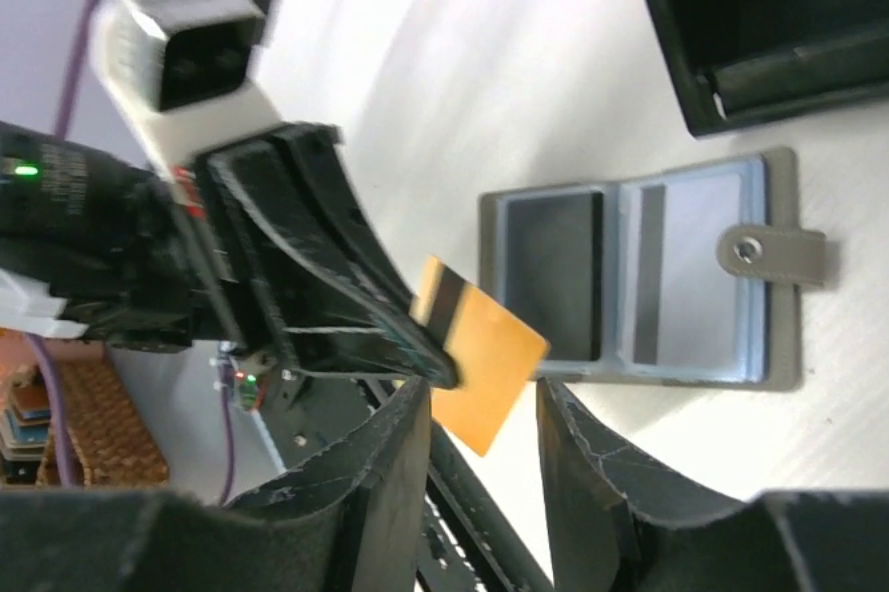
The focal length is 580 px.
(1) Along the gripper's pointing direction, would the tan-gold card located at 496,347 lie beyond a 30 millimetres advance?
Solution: Yes
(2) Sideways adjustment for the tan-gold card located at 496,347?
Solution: Right: 5 millimetres
